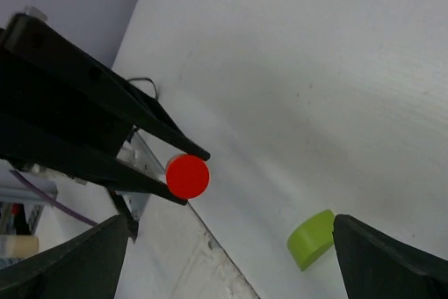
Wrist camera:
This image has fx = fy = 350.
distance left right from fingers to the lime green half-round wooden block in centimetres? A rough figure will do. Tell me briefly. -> Approximately 6 centimetres right.
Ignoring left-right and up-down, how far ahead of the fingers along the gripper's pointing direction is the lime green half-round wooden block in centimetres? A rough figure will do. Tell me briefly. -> About 5 centimetres along the axis.
